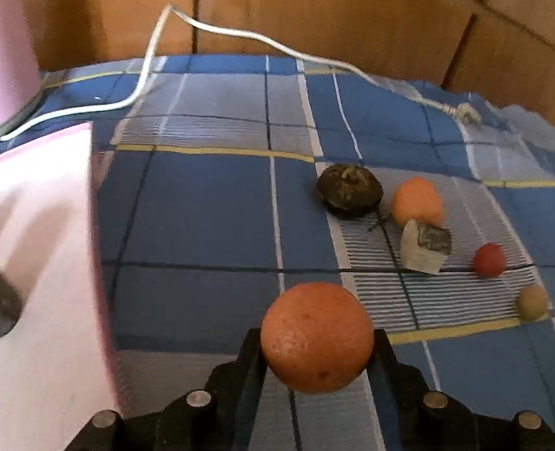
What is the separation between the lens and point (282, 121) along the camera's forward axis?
290mm

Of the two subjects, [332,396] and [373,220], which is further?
[373,220]

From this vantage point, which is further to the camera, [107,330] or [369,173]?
[369,173]

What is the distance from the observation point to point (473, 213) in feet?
0.803

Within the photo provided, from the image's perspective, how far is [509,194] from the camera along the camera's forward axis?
0.275 meters

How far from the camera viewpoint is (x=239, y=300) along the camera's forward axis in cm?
16.7

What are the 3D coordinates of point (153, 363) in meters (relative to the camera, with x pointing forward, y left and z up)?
(0.137, 0.061, -0.064)

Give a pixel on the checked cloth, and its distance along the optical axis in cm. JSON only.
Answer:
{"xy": [213, 223], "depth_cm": 20.0}

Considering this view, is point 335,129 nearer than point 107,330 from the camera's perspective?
No

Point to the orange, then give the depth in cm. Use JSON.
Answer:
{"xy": [316, 337], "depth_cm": 9.1}

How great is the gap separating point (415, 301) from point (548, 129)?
54.5 cm

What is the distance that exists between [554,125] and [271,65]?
2.000 ft

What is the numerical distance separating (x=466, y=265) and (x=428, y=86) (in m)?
0.346

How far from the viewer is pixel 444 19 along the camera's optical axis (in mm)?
354

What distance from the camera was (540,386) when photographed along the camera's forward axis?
13.8cm

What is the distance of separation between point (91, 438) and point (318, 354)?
0.224 ft

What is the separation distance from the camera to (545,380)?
141 mm

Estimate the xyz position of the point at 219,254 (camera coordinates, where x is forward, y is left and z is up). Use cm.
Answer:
(18.6, 3.4, -1.6)

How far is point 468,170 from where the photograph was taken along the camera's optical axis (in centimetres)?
28.7

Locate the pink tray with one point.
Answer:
(29, 212)
